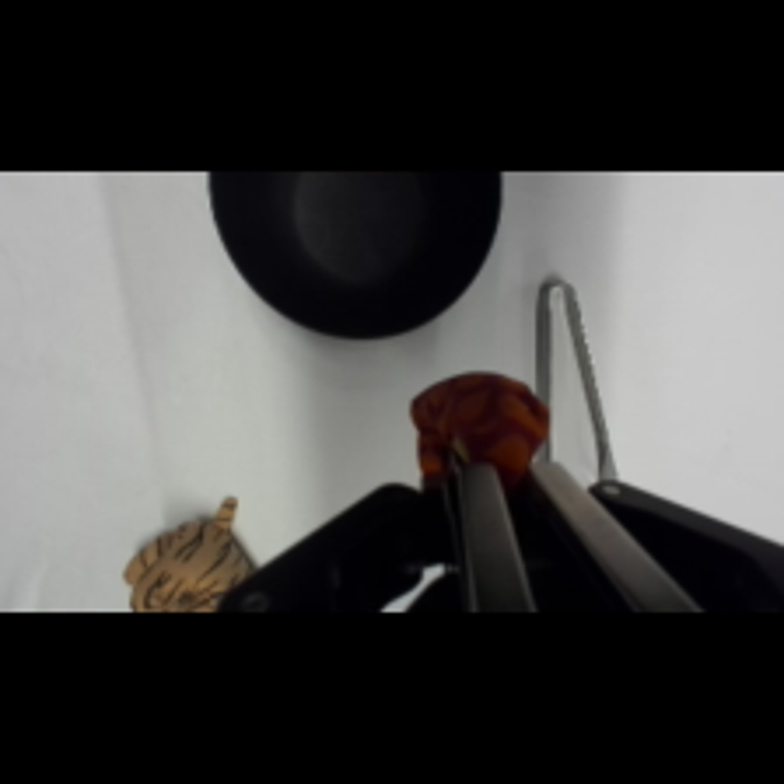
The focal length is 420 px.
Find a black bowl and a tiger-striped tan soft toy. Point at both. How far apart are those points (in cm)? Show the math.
Black bowl: pixel (344, 253), depth ≈ 31.6 cm
Tiger-striped tan soft toy: pixel (190, 568), depth ≈ 31.0 cm
Gap across the image ≈ 25.9 cm
Depth gap = 31.6 − 31.0 = 0.6 cm
Distance = √(gap across the image² + depth gap²) = √(25.9² + 0.6²) = 25.9 cm
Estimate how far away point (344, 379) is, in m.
0.342
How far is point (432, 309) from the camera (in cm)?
27.1
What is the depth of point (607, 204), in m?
0.323
